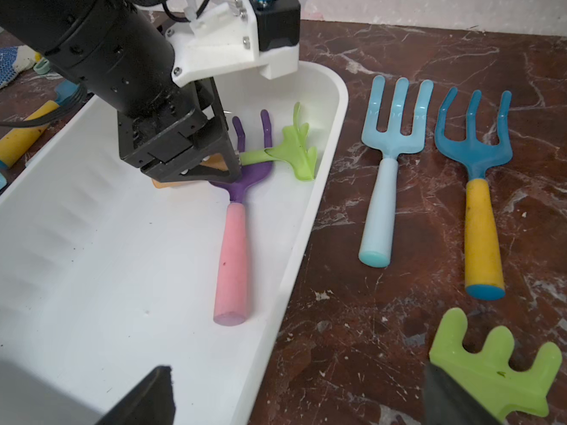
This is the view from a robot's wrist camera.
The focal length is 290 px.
the blue hand fork at (479, 221) observed depth ... 9.2 inches
depth of the purple hand rake at (233, 244) ... 9.9 inches
distance camera to the light-blue hand fork at (386, 163) ... 10.9 inches
point (525, 270) depth estimate ... 9.0 inches
